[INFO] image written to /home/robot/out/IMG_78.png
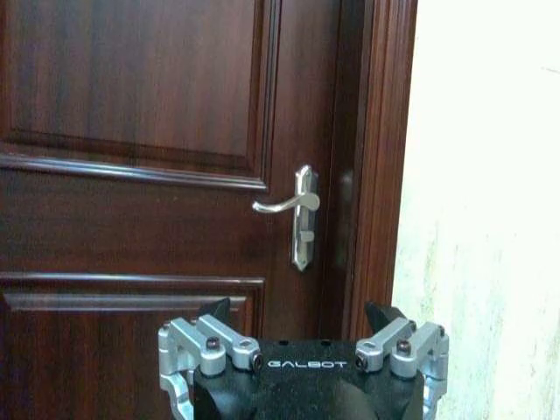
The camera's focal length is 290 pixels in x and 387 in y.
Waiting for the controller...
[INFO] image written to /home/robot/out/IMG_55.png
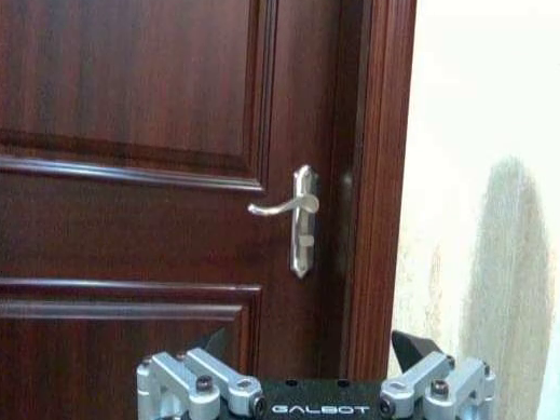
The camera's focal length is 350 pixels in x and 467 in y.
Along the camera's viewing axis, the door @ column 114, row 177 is 55.9 cm out.
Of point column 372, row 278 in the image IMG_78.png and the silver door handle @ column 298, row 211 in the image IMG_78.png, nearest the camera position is point column 372, row 278 in the image IMG_78.png.
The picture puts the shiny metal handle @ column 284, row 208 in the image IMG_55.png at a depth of 57.1 cm.
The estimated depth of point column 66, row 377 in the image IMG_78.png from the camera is 46.3 cm.
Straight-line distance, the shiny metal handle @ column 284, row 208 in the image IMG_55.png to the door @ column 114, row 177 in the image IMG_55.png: 26.9 cm.
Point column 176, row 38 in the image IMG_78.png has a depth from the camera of 47.3 cm.
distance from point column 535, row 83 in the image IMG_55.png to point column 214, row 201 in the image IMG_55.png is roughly 57.2 cm
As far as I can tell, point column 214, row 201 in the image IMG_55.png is 58.9 cm from the camera.
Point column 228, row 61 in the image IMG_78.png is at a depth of 49.4 cm.
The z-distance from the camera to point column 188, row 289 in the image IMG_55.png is 58.5 cm.
